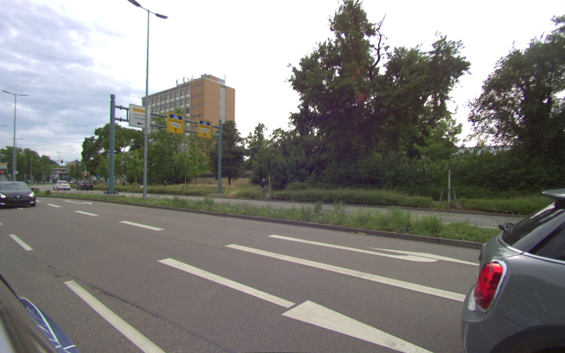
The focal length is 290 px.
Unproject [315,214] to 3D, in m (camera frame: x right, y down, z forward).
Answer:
(1.23, 1.24, 9.68)

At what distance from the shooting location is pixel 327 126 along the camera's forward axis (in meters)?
27.5

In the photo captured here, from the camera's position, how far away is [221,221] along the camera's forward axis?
34.0 ft

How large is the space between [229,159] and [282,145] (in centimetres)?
1100

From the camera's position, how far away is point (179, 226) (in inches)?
371

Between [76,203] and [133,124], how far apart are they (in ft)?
23.6

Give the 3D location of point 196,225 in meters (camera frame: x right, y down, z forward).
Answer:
(-2.65, 1.58, 9.55)

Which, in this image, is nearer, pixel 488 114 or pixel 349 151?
pixel 488 114

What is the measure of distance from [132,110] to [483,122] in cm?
2637

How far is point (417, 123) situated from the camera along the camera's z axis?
26.9 m

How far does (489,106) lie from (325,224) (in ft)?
63.8

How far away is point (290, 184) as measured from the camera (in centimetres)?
3274

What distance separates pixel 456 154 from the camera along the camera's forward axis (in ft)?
53.6

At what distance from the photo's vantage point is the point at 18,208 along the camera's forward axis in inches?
652

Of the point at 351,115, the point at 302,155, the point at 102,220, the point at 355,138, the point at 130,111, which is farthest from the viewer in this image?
the point at 302,155

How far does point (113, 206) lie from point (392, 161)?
21.1m

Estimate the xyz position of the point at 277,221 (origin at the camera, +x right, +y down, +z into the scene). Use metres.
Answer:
(-0.02, 1.46, 9.63)

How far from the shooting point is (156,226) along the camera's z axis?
31.5ft

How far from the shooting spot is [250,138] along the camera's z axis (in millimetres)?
50503

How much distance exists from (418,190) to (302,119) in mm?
13071

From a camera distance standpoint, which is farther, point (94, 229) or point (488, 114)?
point (488, 114)

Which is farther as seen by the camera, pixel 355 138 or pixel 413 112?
pixel 355 138

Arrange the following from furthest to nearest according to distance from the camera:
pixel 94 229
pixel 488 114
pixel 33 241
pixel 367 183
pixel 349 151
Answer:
1. pixel 349 151
2. pixel 367 183
3. pixel 488 114
4. pixel 94 229
5. pixel 33 241
